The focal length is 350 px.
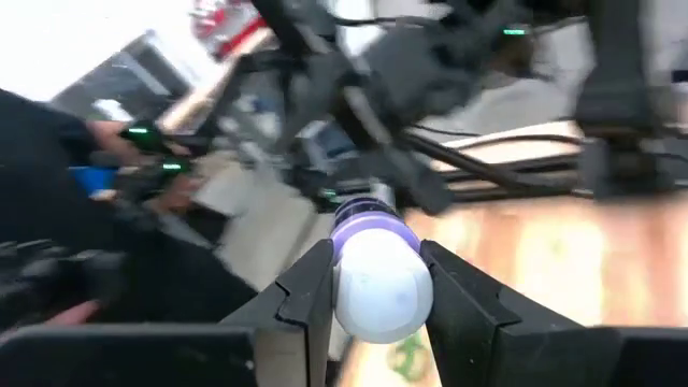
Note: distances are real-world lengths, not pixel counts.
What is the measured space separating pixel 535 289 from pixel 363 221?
0.436 metres

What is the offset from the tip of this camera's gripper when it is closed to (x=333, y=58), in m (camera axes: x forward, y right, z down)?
(0.138, -0.018, -0.116)

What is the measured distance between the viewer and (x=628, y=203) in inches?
17.93

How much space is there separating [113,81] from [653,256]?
13.383 ft

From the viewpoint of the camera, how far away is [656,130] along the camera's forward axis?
1.385 feet

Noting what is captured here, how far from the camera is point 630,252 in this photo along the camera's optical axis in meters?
0.418

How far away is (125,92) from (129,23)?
2.220 ft

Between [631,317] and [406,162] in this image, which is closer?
[406,162]

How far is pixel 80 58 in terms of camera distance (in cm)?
320.9

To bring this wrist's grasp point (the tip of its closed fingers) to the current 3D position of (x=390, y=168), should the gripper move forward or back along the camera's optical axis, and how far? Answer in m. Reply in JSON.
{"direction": "forward", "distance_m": 0.144}

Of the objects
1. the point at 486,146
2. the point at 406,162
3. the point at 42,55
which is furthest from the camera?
the point at 42,55

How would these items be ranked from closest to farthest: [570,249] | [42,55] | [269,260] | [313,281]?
1. [313,281]
2. [570,249]
3. [269,260]
4. [42,55]

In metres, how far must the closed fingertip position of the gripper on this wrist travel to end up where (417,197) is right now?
0.141

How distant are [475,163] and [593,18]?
24.2 cm

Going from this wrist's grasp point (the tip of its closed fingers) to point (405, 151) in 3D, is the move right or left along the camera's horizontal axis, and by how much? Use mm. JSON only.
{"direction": "right", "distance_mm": 34}

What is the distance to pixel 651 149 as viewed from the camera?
44.3 cm

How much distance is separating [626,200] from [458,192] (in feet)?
0.784

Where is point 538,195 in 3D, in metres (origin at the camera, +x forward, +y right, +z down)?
(0.544, 0.304, -0.001)

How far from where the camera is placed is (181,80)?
367.1cm

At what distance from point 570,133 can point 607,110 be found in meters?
0.189

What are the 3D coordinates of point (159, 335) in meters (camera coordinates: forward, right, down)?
(0.035, -0.018, 0.014)

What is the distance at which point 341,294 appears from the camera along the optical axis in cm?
9.0

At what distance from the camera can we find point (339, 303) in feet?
0.296

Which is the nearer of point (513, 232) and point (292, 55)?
point (292, 55)

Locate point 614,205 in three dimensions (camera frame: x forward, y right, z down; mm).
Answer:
(464, 363, 13)

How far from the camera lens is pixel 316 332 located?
0.232 feet

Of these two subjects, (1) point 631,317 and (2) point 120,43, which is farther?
(2) point 120,43
